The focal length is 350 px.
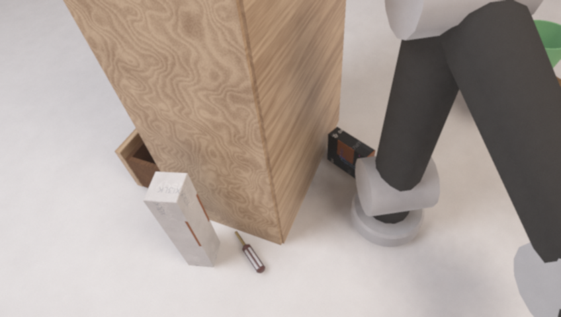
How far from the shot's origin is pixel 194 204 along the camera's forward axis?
1.514ft

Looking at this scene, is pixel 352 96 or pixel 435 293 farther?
pixel 352 96

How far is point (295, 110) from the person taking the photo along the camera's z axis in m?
0.447

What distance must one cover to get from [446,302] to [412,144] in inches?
10.03

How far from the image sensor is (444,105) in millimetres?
349

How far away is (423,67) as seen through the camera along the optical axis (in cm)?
31.7

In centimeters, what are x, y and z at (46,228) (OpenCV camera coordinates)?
(-42.0, 12.6, 62.8)

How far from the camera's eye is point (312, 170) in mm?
628

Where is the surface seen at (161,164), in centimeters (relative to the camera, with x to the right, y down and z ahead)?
(-17.6, 0.8, 52.0)

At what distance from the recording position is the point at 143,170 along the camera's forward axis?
60.3 cm

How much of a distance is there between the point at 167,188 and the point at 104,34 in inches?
7.11

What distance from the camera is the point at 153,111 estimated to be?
0.420m

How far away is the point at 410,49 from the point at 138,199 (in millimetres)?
538

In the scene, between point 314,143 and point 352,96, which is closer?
point 314,143

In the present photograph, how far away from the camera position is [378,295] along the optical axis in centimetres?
50.7

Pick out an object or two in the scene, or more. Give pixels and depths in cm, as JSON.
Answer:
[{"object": "box", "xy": [346, 150], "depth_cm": 60.9}, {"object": "screwdriver", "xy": [251, 255], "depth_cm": 54.6}]

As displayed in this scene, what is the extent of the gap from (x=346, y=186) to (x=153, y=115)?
358 millimetres

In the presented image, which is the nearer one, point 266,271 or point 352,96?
point 266,271
